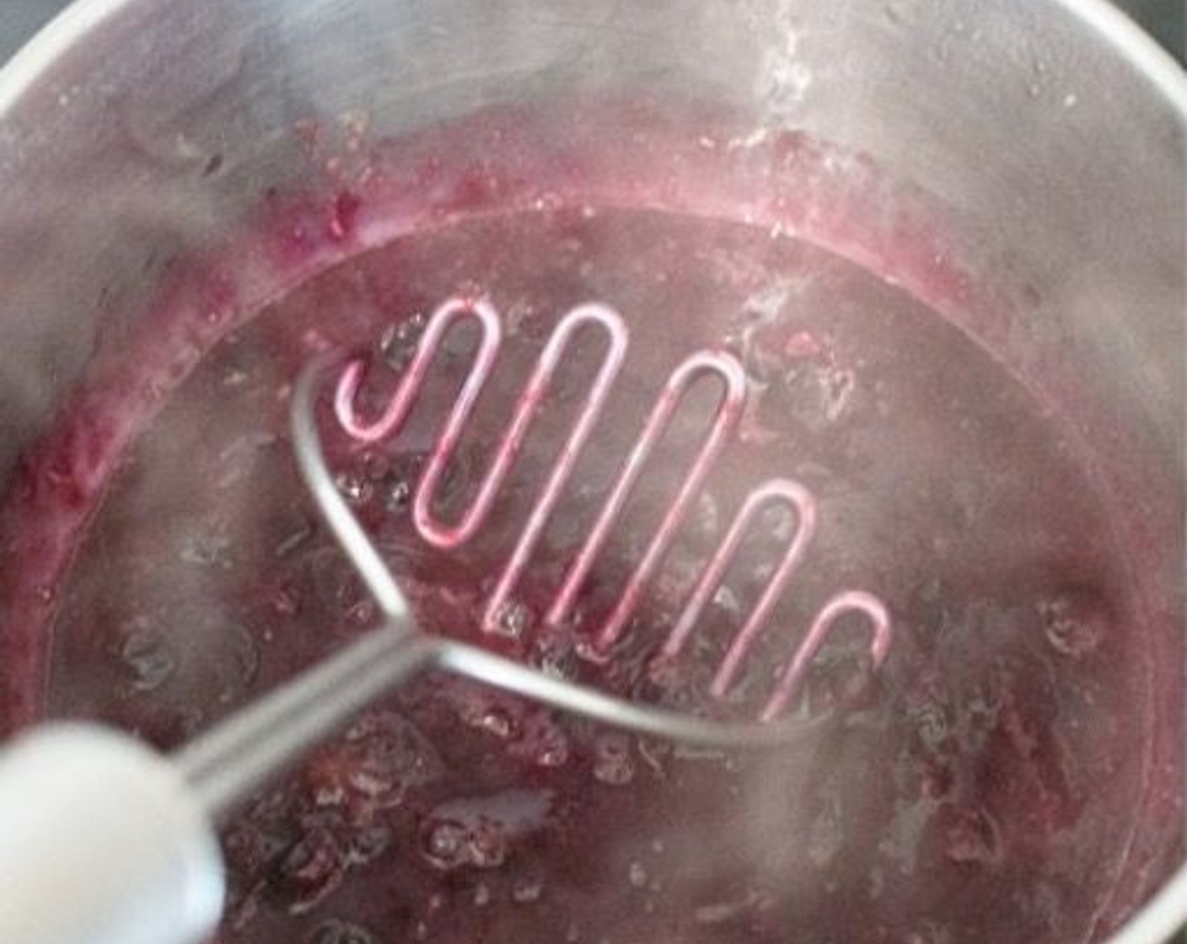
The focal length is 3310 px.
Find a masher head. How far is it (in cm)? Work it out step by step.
Location: (597, 530)
Endpoints: (308, 368), (878, 662)
Size in the image = sqrt((878 - 308)**2 + (662 - 368)**2) = 641 px
Actual size ~ 9.8 cm
Distance = focal length * actual size / size in the image = 3310 * 9.8 / 641 = 50.6 cm
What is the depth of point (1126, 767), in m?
0.487
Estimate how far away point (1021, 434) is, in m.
0.518
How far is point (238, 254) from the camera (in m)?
0.533
